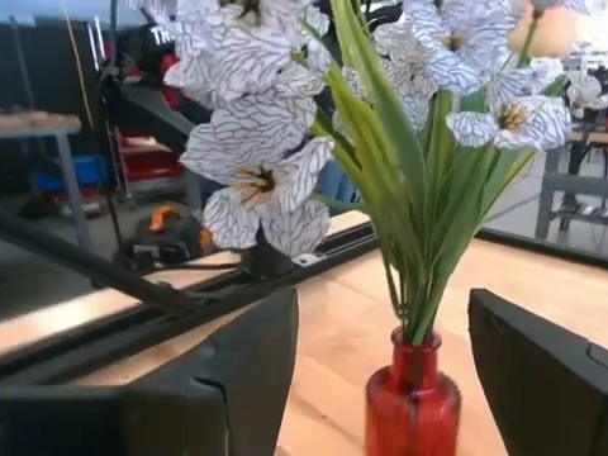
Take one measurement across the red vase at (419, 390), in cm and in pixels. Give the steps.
Physical size ≈ 5.8 cm
Edge pixels: (366, 390), (459, 390)
Apparent size = 459 − 366 = 93 px
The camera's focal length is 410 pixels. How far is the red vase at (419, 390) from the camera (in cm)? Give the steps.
Distance = focal length × physical size / apparent size = 410 × 5.8 / 93 = 25.6 cm
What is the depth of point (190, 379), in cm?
5.8
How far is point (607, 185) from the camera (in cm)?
244.2
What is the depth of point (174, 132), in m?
0.53
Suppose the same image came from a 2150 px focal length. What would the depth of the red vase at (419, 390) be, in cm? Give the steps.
Distance = focal length × physical size / apparent size = 2150 × 5.8 / 93 = 134.1 cm
